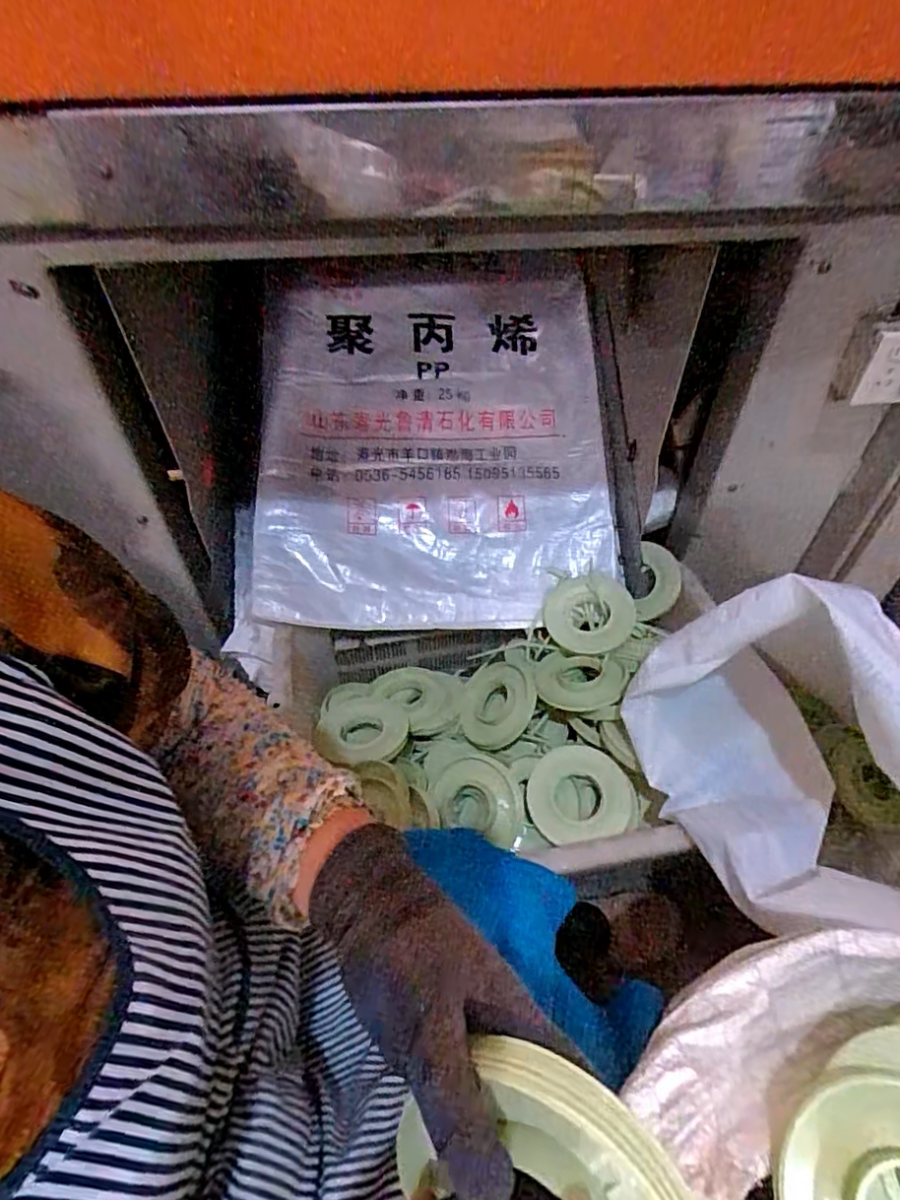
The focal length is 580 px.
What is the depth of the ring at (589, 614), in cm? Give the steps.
Opposite edges: (541, 615), (637, 616)
Actual size ≈ 14.6 cm
Size in the image = √((637 − 541)² + (616 − 615)²) = 96 px
Distance = focal length × actual size / size in the image = 580 × 14.6 / 96 = 88.2 cm
